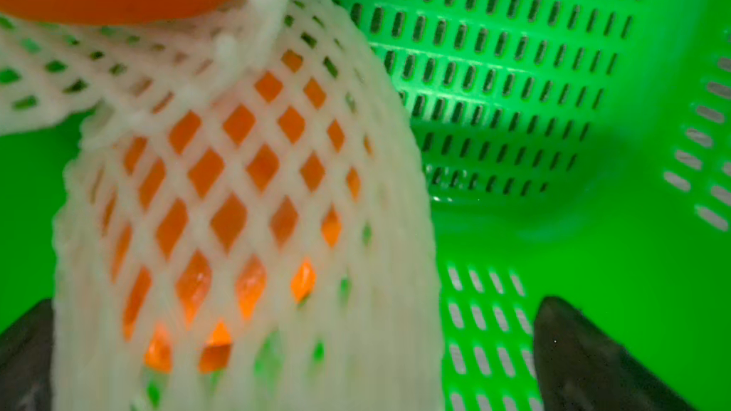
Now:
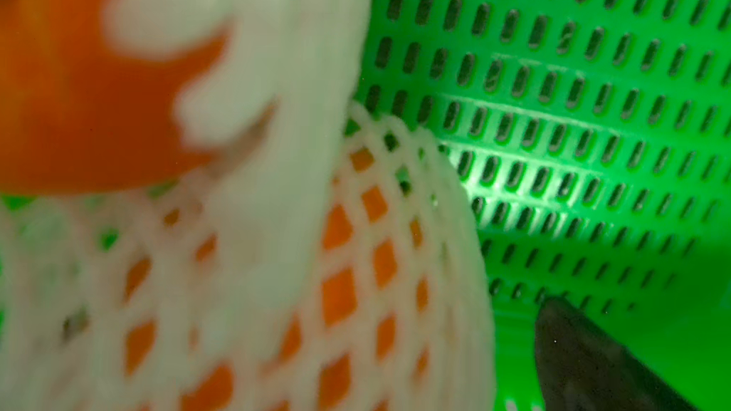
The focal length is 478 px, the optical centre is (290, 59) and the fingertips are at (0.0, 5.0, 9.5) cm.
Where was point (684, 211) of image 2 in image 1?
[579, 99]
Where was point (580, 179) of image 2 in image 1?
[497, 74]
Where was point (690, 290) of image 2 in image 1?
[586, 169]
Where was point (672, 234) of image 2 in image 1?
[572, 120]
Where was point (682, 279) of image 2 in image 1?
[580, 160]
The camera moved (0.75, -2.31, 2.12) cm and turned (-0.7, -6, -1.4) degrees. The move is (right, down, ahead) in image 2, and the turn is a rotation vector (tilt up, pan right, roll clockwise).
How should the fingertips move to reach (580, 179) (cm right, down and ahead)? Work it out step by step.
In image 1: (497, 74)
Lens distortion: small
With the camera's turn undone = (497, 74) rotated by (0.7, 6, 1.4) degrees = (559, 75)
Shift in y = 75 − 179 = -104 px
Pixels from centre = 75 − 59 = 16 px
Depth = (focal length × move down − pixels from centre × move ahead) / shift = (478 × (-2.31) − 16 × 2.12) / (-104) = (-1104.18 − 33.92) / (-104) = -1138.1 / (-104) = 10.9 cm
Right of the camera = (x − centre x) × depth / focal length = (580 − 290) × 10.9 / 478 = 6.6 cm
Down from the camera = (y − centre y) × depth / focal length = (179 − 59) × 10.9 / 478 = 2.7 cm
From the fingertips = (right, down, depth) − fingertips = (6.6, 2.7, 10.9) − (0.0, 5.0, 9.5) = (6.6, -2.3, 1.4) cm
Between the fingers? no
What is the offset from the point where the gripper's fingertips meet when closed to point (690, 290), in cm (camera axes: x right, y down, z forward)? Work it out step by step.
In image 1: (586, 169)
Lens distortion: small
With the camera's turn undone = (586, 169) rotated by (0.7, 6, 1.4) degrees = (656, 179)
Shift in y = 179 − 290 = -111 px
Pixels from centre = 179 − 59 = 120 px
Depth = (focal length × move down − pixels from centre × move ahead) / shift = (478 × (-2.31) − 120 × 2.12) / (-111) = (-1104.18 − 254.4) / (-111) = -1358.58 / (-111) = 12.2 cm
Right of the camera ≈ 10.2 cm
Down from the camera ≈ 5.6 cm
From the fingertips = (right, down, depth) − fingertips = (10.2, 5.6, 12.2) − (0.0, 5.0, 9.5) = (10.2, 0.6, 2.7) cm
Between the fingers? no
